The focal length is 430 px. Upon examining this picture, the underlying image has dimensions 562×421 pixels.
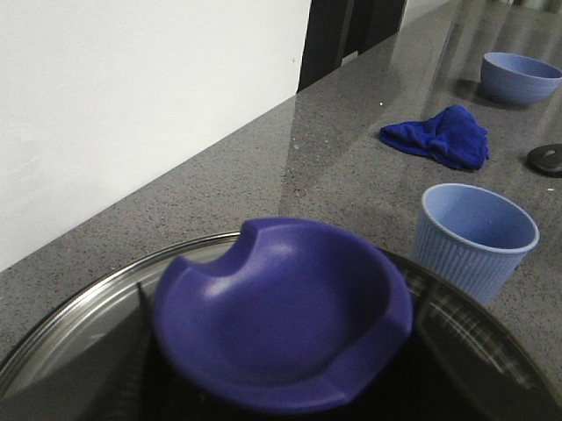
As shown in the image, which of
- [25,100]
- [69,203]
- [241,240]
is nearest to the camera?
[241,240]

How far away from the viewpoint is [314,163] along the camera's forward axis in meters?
0.570

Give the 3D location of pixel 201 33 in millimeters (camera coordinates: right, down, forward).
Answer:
(-87, -173, 471)

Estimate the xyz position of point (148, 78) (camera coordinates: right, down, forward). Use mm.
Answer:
(-130, -112, 424)

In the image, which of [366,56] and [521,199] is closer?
[521,199]

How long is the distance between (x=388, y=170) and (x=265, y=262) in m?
0.488

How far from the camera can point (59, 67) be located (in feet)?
1.093

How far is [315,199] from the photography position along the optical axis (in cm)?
50.2

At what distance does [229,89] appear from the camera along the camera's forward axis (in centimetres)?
56.5

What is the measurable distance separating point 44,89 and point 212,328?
30.0 centimetres

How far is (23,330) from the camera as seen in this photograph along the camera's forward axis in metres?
0.313

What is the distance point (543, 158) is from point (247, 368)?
658 mm

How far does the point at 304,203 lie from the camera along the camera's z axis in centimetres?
49.2

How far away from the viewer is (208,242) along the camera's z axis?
0.671ft

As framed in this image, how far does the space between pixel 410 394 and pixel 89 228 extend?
0.377 m

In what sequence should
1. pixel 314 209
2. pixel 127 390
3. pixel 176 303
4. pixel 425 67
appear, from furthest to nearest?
1. pixel 425 67
2. pixel 314 209
3. pixel 176 303
4. pixel 127 390

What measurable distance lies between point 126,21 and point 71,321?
291 mm

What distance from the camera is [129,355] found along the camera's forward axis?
83 mm

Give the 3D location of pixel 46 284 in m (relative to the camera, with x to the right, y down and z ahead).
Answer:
(-0.188, 0.073, 0.348)

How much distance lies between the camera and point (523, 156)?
2.181ft

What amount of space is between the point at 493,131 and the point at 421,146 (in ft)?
0.629

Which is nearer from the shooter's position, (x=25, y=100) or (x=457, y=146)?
(x=25, y=100)

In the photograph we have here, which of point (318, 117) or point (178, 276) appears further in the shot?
point (318, 117)
